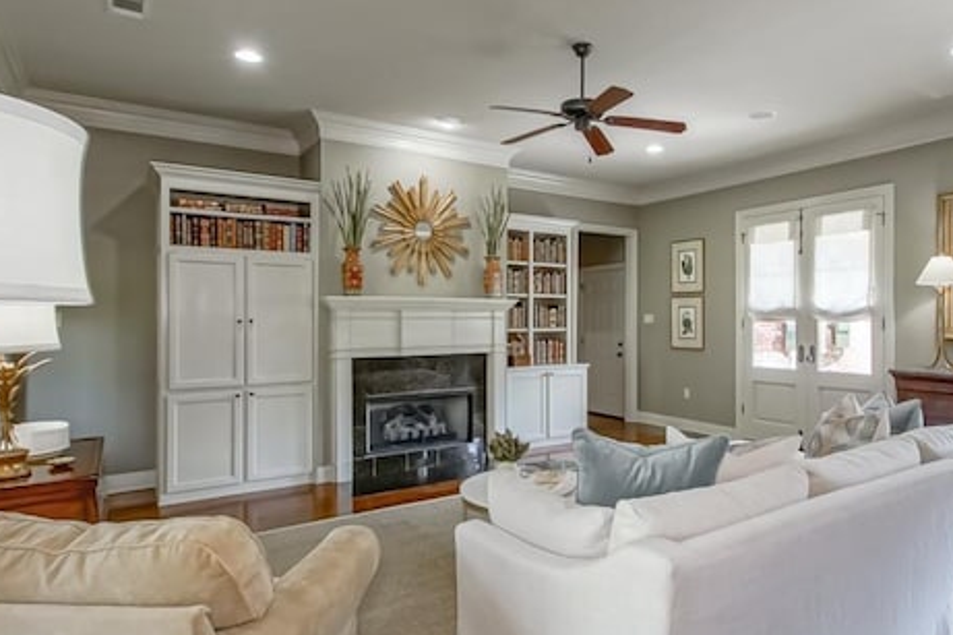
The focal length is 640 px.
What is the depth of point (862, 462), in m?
2.16
